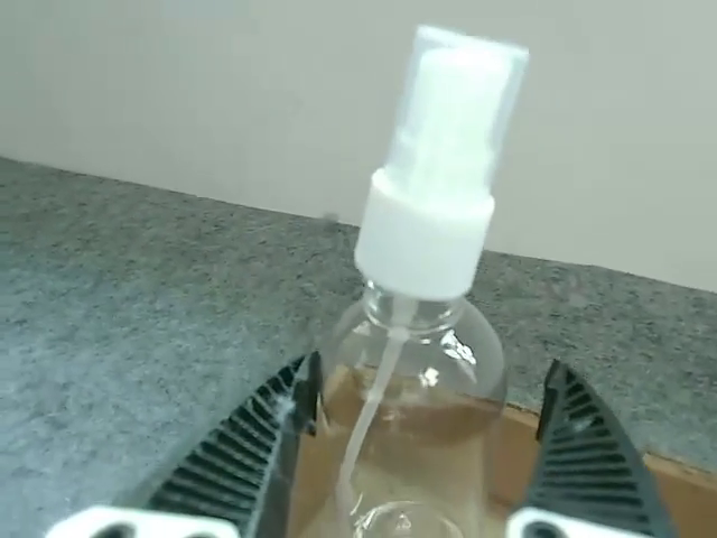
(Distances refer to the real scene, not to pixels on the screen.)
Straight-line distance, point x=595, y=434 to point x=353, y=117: 9.6in.
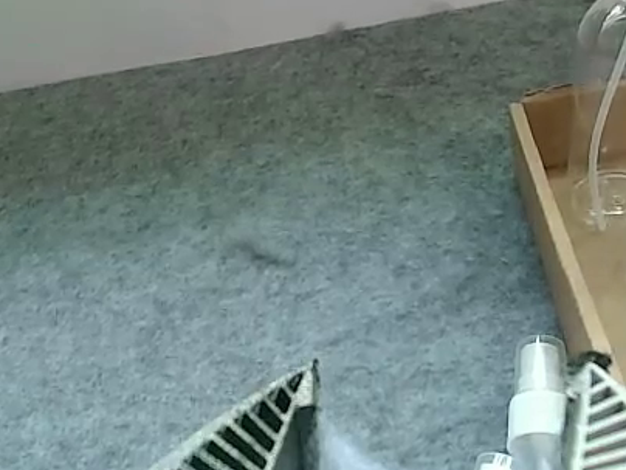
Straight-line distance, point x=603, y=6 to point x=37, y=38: 14.0in.
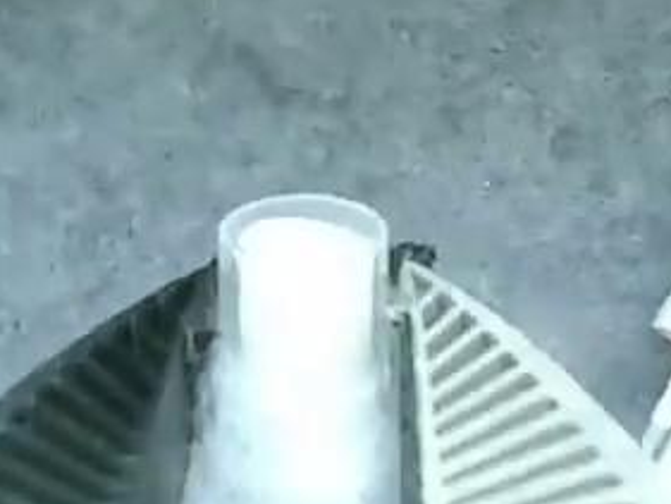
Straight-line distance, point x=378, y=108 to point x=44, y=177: 3.3in.
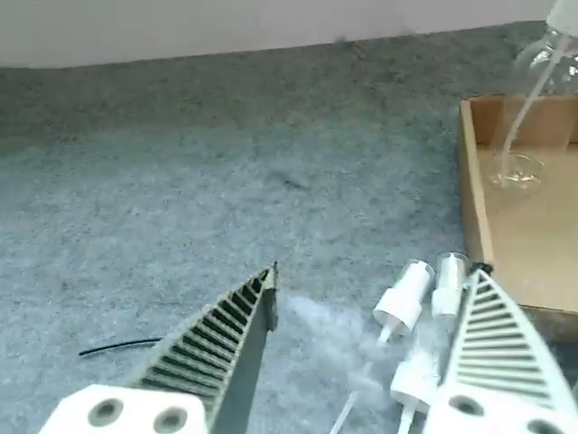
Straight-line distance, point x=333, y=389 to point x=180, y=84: 13.0in.
